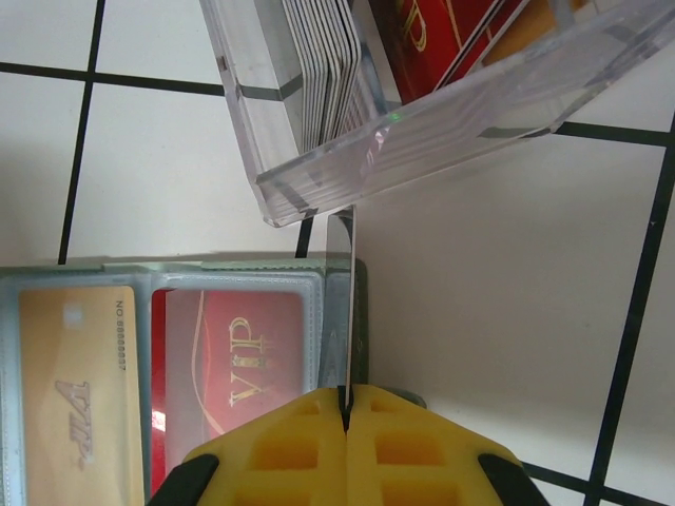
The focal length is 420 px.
[request] Going sideways from the left border of the picture to the red card at pixel (233, 366), would the path cross the tan card at pixel (78, 331)'s horizontal position?
[reply] Yes.
[request] In the camera view, does sliding the red card at pixel (233, 366) toward the tan card at pixel (78, 331) mean moving it right or left?
[reply] Left.
